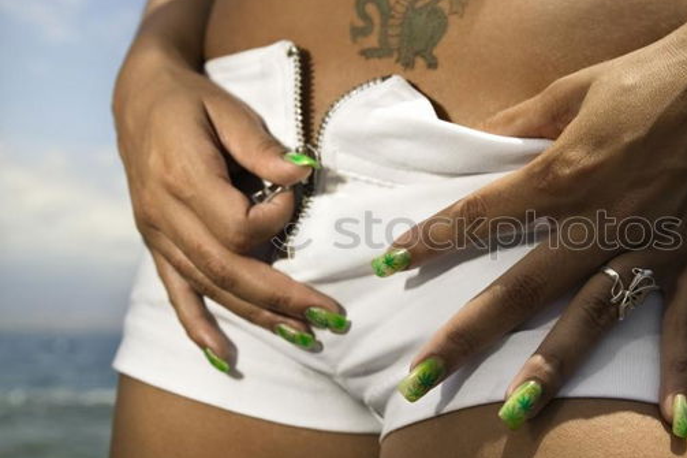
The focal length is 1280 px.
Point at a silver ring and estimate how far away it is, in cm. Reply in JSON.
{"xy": [630, 290], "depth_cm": 54.6}
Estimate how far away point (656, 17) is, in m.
0.589
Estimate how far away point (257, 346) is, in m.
0.661
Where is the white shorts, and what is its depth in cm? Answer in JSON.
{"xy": [414, 304], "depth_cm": 59.3}
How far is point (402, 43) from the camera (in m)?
0.627
